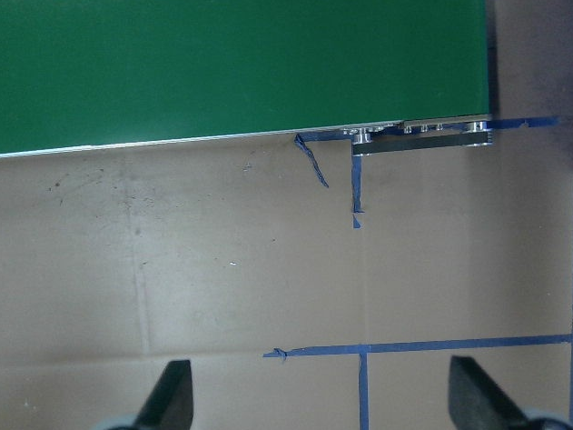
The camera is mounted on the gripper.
1. The point at (248, 356) closer than 23 cm to the lens? True or false?
false
2. How far does the point at (25, 371) sit from the point at (195, 85)?
39.0 cm
3. Ranking the point at (400, 250) and the point at (195, 85) by distance from the camera, which comes out farther?
the point at (400, 250)
4. From this vantage point, how far off is the point at (464, 126)?
38.0 cm
5. camera to the point at (487, 349) distance pls
47.4 cm
